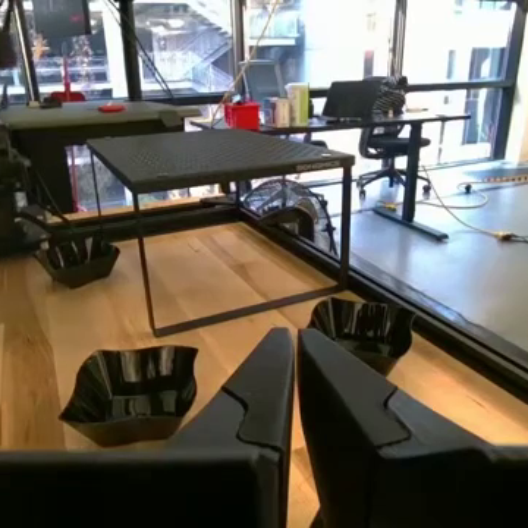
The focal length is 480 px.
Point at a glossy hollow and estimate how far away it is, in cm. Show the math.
Position in the image: (132, 398)
Opposite edges: (69, 400), (195, 391)
Span in the image = sqrt((195 - 69)^2 + (400 - 391)^2) = 126 px
Actual span: about 9.0 cm
Depth = focal length * actual span / span in the image = 480 * 9.0 / 126 = 34.3 cm
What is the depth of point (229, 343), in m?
0.443
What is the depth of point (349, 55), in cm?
413.8
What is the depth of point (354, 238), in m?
3.228
